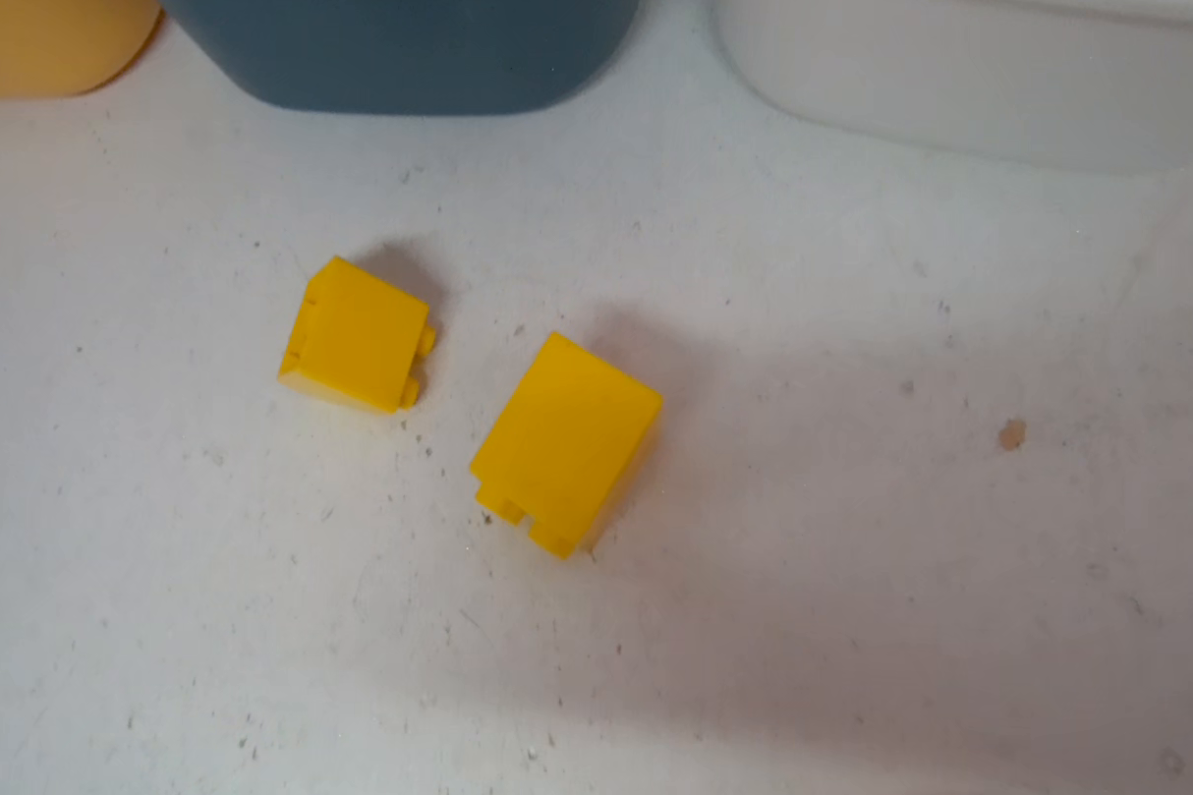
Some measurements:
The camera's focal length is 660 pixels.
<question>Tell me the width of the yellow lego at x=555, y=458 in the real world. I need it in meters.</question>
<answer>0.032</answer>
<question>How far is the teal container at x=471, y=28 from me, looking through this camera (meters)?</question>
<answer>0.162</answer>
